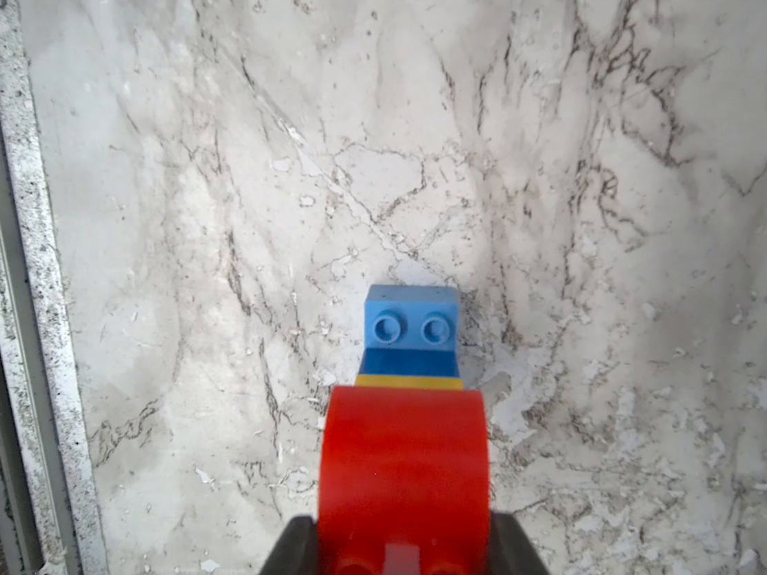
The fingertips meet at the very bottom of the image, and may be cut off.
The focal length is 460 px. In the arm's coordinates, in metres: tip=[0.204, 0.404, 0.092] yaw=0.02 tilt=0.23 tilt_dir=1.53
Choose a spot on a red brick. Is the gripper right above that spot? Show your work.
Red brick: pixel (401, 458)
Spot straight below the gripper: (392, 547)
Error right in the picture ≈ 0.001 m
Error up in the picture ≈ 0.024 m
Picture right, in the arm's axes = (cos(yaw), sin(yaw)) = (cos(0.02), sin(0.02)) = (1.000, 0.020)
Picture up, in the arm's axes = (-sin(yaw), cos(yaw)) = (-0.020, 1.000)
Move = error right × picture right + error up × picture up = 0.001 × (1.000, 0.020) + 0.024 × (-0.020, 1.000) = (0.001, 0.024) m
Goal = tip + move = (0.204, 0.404) + (0.001, 0.024) = (0.205, 0.428) m
Distance to move = √(0.001² + 0.024²) = 0.024 m
Lined up (within 0.02 m)? 0.024 ≥ 0.02, so no
